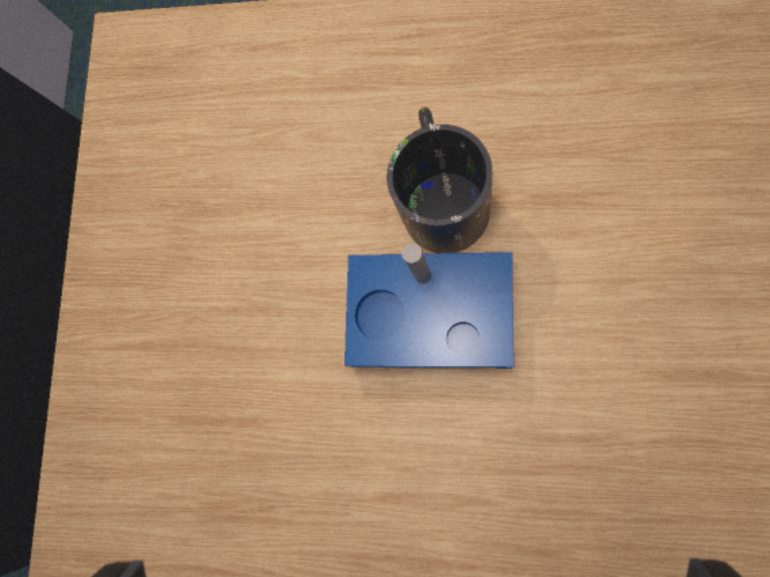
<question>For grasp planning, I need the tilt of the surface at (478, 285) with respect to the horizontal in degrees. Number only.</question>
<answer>0</answer>
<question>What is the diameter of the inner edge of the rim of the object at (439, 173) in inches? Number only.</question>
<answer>2.5</answer>
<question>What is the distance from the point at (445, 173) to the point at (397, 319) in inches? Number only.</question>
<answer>5.0</answer>
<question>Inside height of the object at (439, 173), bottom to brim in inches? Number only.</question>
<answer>2.6</answer>
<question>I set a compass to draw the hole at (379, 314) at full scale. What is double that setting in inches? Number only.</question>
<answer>1.5</answer>
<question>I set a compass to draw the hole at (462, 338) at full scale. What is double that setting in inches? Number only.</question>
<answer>1.0</answer>
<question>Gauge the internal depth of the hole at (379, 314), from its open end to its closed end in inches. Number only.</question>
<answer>0.4</answer>
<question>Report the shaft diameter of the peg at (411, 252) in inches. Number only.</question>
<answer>0.5</answer>
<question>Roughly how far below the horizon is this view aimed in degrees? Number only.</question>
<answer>73</answer>
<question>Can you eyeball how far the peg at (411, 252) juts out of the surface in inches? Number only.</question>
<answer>2.4</answer>
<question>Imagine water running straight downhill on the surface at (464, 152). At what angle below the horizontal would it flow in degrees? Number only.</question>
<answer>90</answer>
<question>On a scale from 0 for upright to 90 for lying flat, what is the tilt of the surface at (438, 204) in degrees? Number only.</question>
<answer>90</answer>
